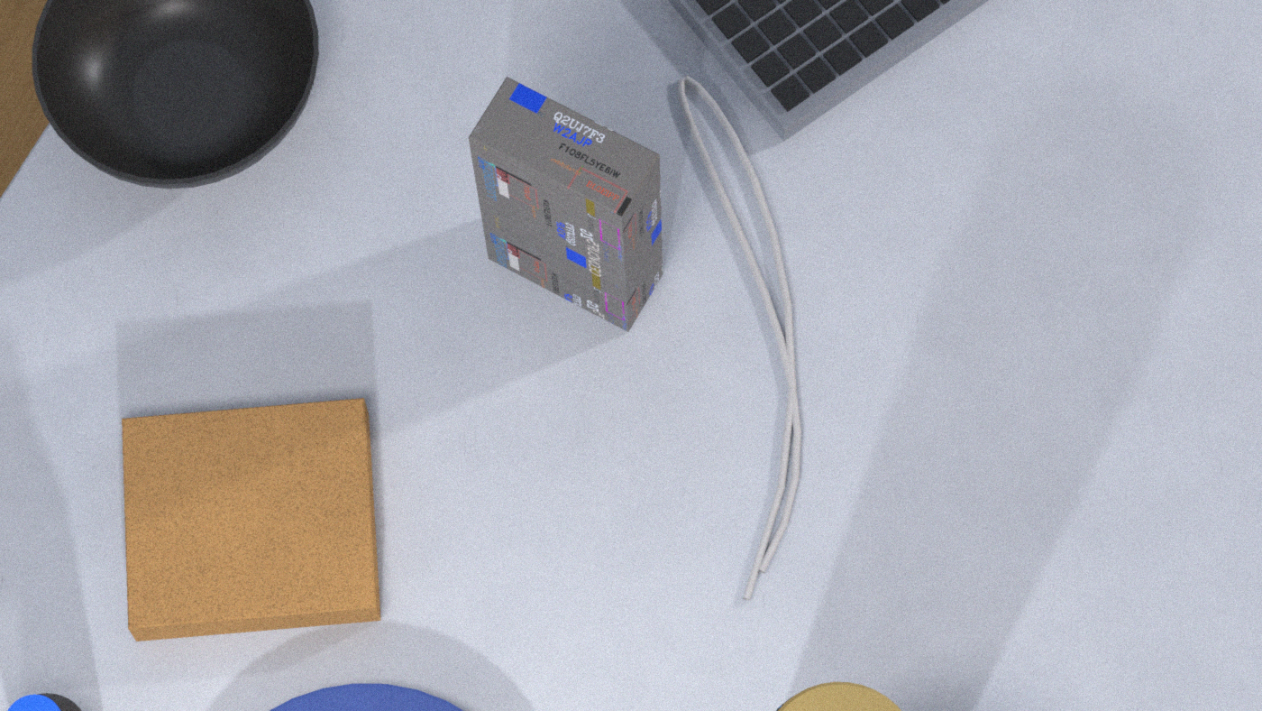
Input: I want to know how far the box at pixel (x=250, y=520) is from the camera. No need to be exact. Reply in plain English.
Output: Roughly 6 feet from the viewpoint.
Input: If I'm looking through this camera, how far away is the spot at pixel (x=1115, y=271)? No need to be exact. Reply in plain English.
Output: Looks like 6 feet.
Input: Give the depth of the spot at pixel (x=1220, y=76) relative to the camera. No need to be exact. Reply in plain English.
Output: Estimated at 6 feet.
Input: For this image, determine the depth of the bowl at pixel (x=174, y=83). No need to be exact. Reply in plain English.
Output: The bowl at pixel (x=174, y=83) sits about 6 feet away.
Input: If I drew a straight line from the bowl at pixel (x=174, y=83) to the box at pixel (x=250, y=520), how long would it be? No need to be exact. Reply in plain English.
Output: They're about 1 foot apart.
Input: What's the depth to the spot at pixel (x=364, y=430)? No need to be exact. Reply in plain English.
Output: Somewhere near 6 feet.
